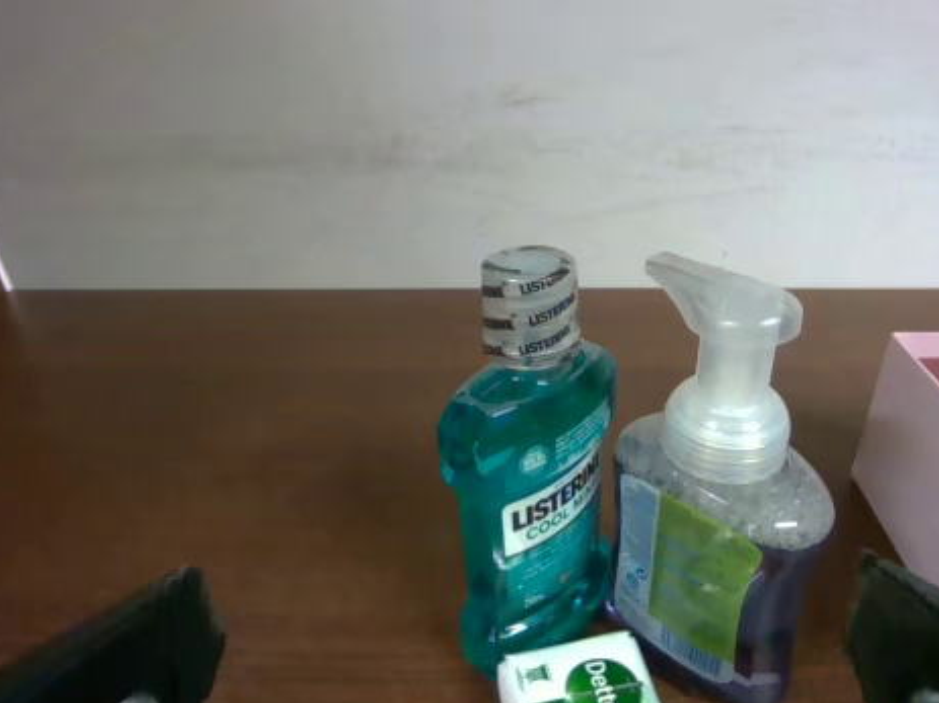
How far is the teal Listerine bottle at <530, 412> from the end of the gripper fingers?
0.121 m
how far r the fingers from the green Dettol soap bar at <574, 685>
0.165 m
